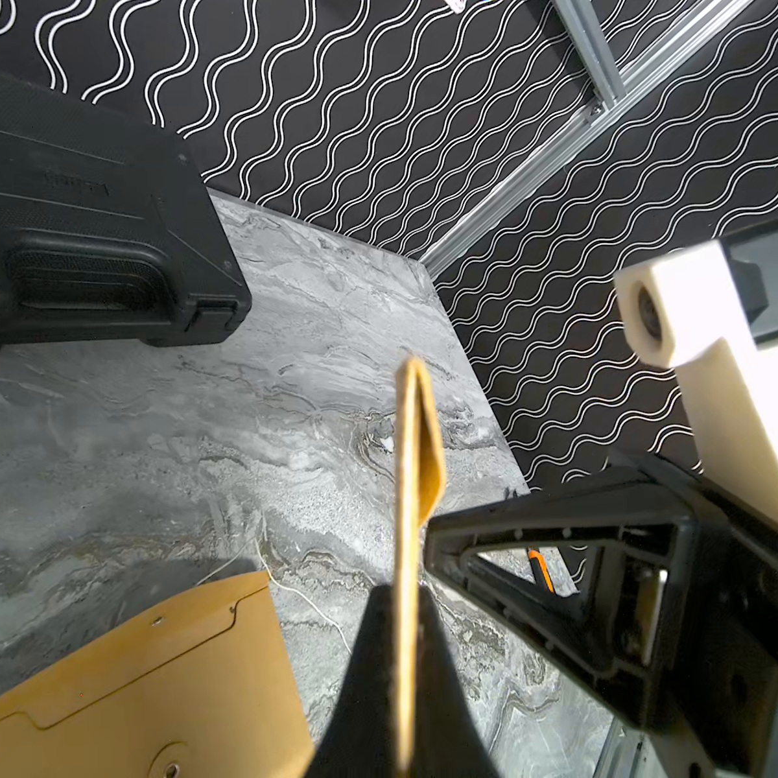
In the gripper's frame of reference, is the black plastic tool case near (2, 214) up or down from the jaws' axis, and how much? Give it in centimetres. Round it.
up: 5
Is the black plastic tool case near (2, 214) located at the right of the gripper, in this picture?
No.
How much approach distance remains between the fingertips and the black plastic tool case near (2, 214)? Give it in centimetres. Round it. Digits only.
19
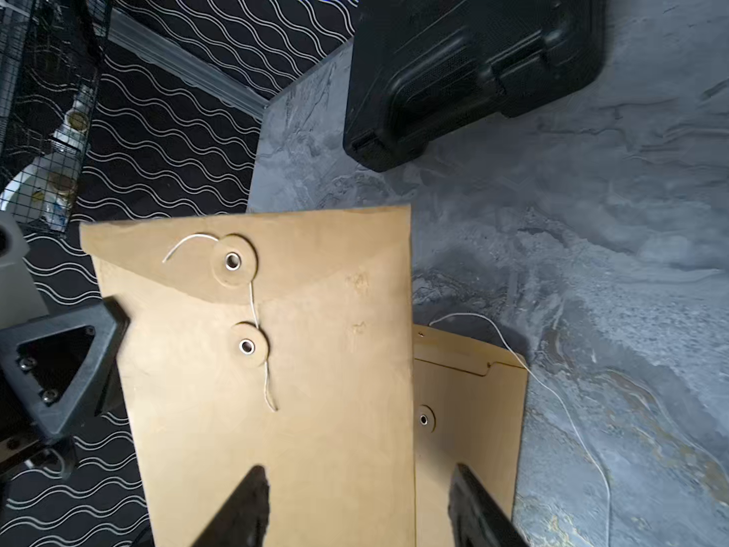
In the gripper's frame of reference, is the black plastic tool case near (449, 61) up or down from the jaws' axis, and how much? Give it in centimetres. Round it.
up: 13
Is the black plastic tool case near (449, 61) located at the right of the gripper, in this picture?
Yes.
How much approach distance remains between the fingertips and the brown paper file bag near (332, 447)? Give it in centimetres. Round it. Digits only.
7
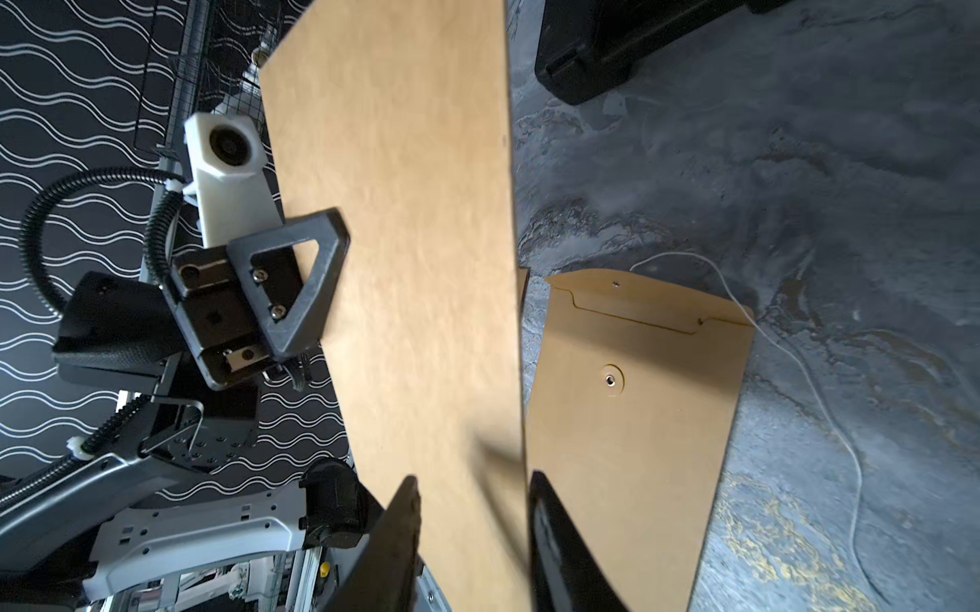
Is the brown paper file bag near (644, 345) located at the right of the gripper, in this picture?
Yes.
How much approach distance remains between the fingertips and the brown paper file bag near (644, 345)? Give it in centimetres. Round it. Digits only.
16
